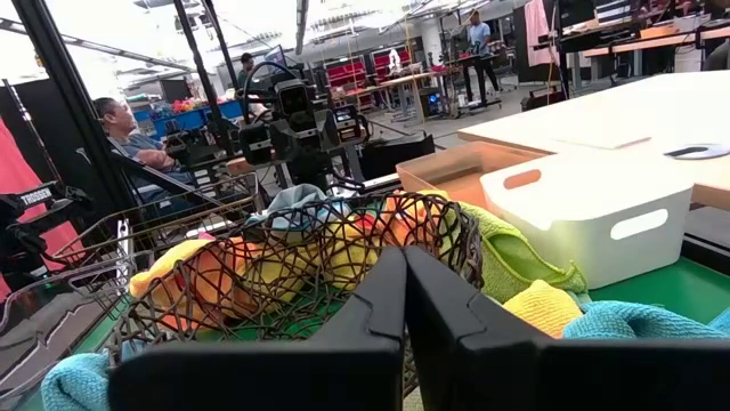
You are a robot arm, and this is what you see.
Operator: The cloth at <74, 384> doesn't move. Which way, right or left, does the towel at <543, 306> need to travel in the image to reach it?
Robot: left
Operator: Starting from the towel at <543, 306>, which way in the image do you go to reach the cloth at <74, 384>: up or down?
Robot: down
